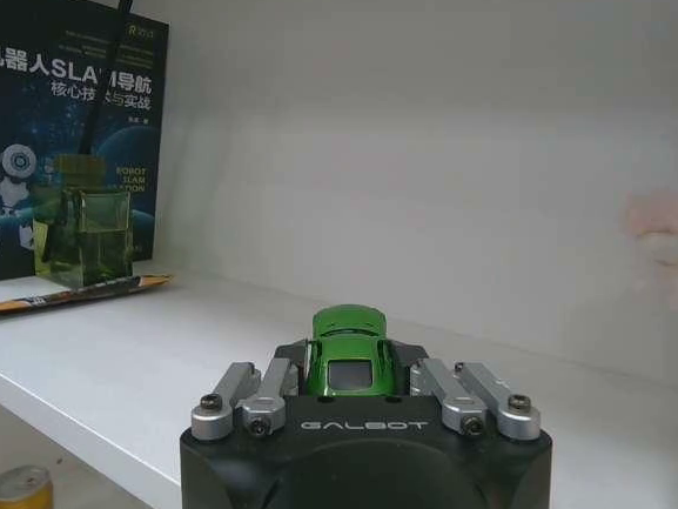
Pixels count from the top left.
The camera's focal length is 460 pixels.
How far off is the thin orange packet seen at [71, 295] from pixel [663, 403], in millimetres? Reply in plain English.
As the crow flies, pixel [663, 403] to the thin orange packet seen at [71, 295] is 411 millimetres.
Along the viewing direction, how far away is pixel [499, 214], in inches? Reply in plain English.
Seen from the camera, pixel [499, 214] lies at a depth of 13.0 inches.
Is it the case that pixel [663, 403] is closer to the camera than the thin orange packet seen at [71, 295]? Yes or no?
Yes.
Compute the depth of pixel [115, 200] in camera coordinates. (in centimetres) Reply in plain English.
Pixel [115, 200] is at a depth of 39.5 centimetres.
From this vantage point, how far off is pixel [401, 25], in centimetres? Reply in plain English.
Along the camera's viewing axis, pixel [401, 25] is 35.1 centimetres out.
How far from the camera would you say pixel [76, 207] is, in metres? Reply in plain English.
Pixel [76, 207] is at a depth of 0.371 metres.
